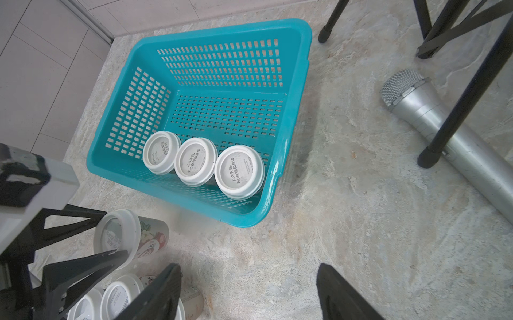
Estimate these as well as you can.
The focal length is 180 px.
the white-lidded yogurt cup at column 196, row 155 approach depth from the fingertips:
206 millimeters
gripper nearer the teal basket at column 212, row 83 vs the silver microphone at column 410, row 97:
the silver microphone
the white-lidded yogurt cup at column 196, row 155 horizontal offset from tool tip:
left 87 millimeters
